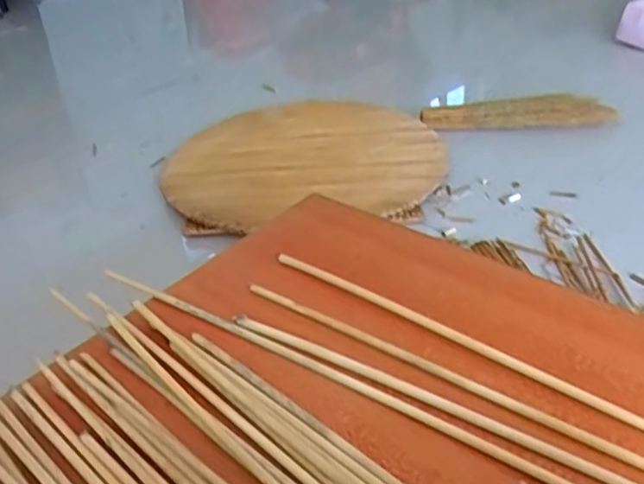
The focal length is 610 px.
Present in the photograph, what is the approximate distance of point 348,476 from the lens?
40.6cm

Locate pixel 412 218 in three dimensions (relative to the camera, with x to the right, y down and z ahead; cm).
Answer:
(15.9, -4.2, 106.9)

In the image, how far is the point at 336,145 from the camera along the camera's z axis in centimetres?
130.2

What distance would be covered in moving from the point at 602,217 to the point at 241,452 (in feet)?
2.792

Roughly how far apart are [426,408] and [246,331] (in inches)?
6.66

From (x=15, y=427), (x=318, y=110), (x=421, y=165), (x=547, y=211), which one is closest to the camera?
(x=15, y=427)

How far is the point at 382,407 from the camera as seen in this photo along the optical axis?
1.508 ft

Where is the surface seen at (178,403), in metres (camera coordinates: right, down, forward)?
(-0.112, 0.125, 0.472)

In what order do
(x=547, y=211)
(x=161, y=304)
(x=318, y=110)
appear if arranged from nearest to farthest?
1. (x=161, y=304)
2. (x=547, y=211)
3. (x=318, y=110)

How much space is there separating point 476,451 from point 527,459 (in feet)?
0.110

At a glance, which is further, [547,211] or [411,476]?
[547,211]

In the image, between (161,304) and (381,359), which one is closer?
(381,359)

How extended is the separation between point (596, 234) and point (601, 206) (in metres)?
0.099

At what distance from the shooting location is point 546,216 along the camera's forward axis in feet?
3.489

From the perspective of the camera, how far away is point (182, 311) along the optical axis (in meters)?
0.562

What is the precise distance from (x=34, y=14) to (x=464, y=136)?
1865 millimetres

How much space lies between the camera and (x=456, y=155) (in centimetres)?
123.7

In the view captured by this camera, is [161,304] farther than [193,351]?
Yes

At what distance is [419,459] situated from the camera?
42.0 cm

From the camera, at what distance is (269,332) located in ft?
1.729

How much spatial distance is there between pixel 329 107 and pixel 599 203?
26.48 inches

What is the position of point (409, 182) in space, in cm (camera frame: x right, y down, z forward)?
(17.1, -11.5, 118.4)

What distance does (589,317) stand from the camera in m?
0.515
